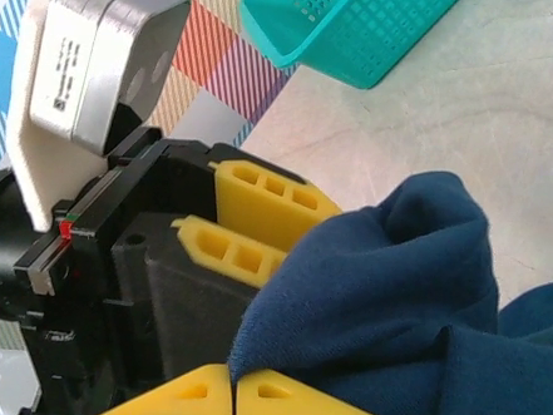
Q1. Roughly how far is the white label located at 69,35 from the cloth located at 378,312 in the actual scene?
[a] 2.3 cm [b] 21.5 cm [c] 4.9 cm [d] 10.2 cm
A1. [d]

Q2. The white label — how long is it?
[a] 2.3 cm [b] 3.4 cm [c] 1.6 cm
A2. [b]

